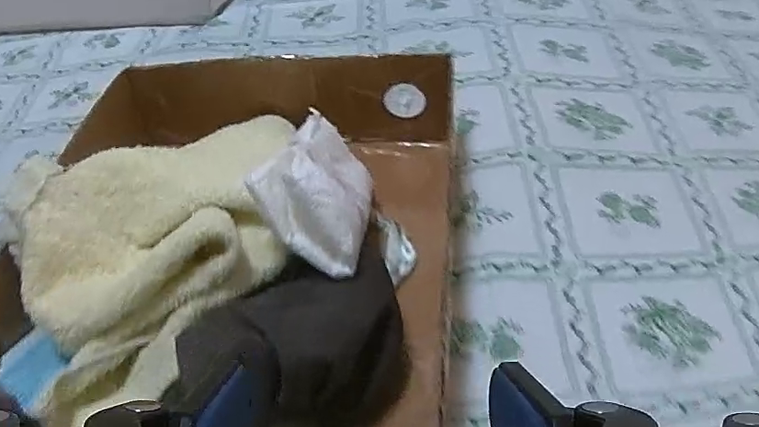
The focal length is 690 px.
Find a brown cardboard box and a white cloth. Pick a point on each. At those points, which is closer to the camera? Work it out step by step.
Brown cardboard box: pixel (158, 104), depth ≈ 44.0 cm
White cloth: pixel (311, 191), depth ≈ 28.9 cm
Depths: 28.9 < 44.0
Closer: white cloth
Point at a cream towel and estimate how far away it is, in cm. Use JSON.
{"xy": [128, 241], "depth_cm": 32.1}
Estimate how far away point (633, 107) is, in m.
0.466
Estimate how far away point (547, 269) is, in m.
0.357
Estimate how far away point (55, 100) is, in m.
0.528
